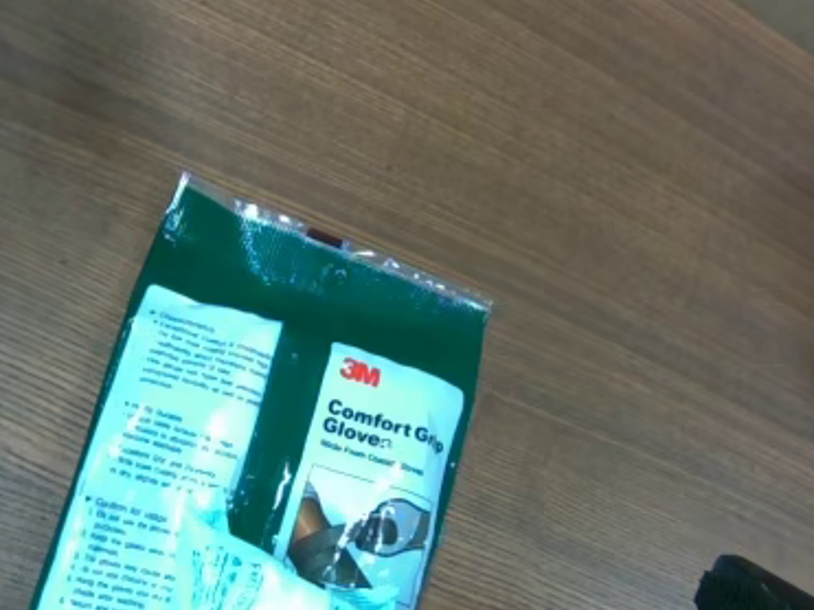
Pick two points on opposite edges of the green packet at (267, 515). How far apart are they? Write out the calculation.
True size ≈ 12.8 cm
Endpoints: (83, 455), (427, 568)
Size in the image = √((427 - 83)² + (568 - 455)²) = 362 px
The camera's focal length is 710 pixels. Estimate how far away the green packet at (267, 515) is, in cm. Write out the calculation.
Depth = focal length × true size / size in the image = 710 × 12.8 / 362 = 25.1 cm
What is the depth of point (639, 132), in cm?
35.9
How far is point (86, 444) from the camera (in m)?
0.241
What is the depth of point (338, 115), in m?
0.308
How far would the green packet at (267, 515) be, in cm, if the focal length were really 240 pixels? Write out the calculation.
Depth = focal length × true size / size in the image = 240 × 12.8 / 362 = 8.5 cm
